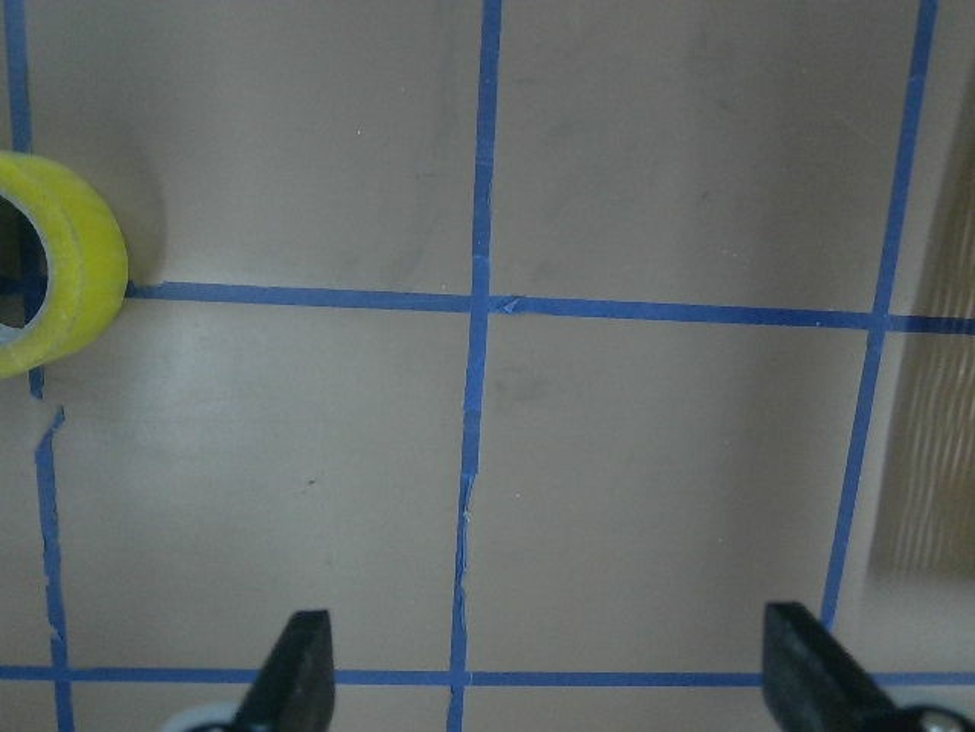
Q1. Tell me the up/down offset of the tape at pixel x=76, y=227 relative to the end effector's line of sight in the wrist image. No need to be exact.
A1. up 0.11 m

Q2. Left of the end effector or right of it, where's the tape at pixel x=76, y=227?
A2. left

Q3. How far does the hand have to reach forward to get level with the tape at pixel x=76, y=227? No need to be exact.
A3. 0.19 m

